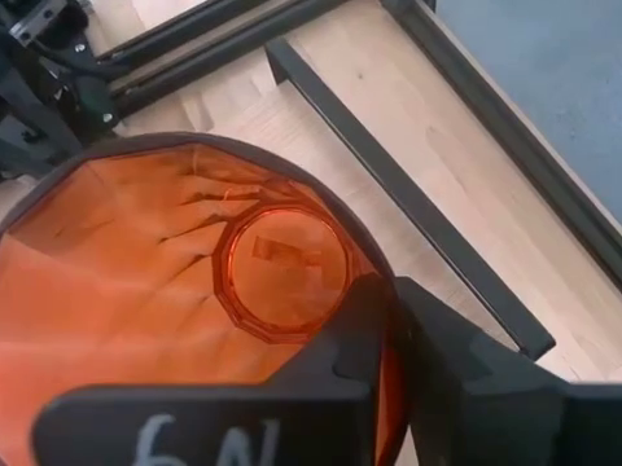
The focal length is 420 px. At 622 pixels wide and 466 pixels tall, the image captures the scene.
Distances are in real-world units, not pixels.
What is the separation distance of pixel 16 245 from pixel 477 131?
33.8 centimetres

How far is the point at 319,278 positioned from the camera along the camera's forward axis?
0.12m

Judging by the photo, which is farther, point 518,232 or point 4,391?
point 518,232

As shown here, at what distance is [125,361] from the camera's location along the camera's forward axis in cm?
11.9

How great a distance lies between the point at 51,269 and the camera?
0.12m

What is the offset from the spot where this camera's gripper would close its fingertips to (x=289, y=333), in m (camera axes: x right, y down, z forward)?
(-0.025, 0.011, 0.015)

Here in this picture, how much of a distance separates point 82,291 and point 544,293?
11.56 inches

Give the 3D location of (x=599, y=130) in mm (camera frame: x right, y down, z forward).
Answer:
(825, -295, 1142)

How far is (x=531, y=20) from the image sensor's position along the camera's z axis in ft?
4.31

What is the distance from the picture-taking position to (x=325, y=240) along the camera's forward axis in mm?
121

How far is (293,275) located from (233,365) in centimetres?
3.0

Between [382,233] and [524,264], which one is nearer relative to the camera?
[382,233]

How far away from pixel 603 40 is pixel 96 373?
5.299 feet

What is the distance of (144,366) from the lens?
0.391ft

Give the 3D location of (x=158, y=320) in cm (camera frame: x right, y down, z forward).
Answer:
(-4.4, 2.5, 12.6)

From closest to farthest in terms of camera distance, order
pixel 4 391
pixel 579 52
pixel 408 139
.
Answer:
pixel 4 391 → pixel 408 139 → pixel 579 52

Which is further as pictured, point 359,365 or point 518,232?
point 518,232

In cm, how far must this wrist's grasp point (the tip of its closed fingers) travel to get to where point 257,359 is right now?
4.1

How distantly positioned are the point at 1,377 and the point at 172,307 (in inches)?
1.66

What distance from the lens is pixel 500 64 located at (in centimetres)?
127.5

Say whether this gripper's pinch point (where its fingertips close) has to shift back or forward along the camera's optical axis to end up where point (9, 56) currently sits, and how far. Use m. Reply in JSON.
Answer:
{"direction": "forward", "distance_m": 0.153}

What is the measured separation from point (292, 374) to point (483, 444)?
2.7 centimetres

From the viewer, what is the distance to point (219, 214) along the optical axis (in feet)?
0.42

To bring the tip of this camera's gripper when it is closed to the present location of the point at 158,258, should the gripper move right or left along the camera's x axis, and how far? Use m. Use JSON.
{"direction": "left", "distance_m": 0.063}

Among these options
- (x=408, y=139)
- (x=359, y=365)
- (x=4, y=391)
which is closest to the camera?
(x=359, y=365)

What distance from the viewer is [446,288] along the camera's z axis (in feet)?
0.73

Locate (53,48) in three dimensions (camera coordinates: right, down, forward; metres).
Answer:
(-0.176, -0.127, 0.301)
